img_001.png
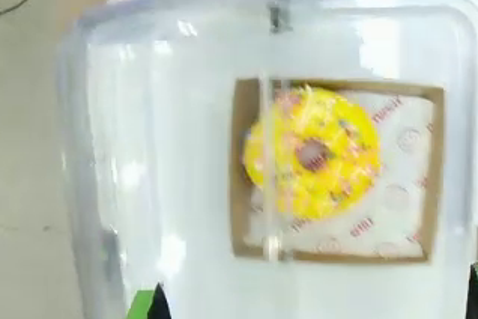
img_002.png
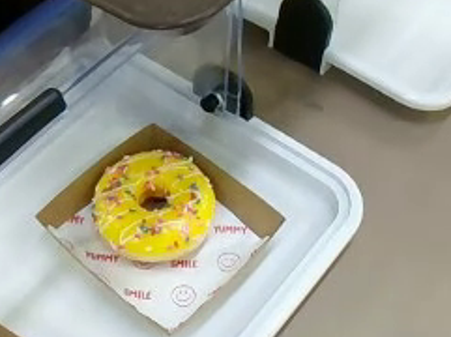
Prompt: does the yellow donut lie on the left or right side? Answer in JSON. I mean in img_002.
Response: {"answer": "left"}

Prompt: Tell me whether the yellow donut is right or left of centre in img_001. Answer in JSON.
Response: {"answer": "right"}

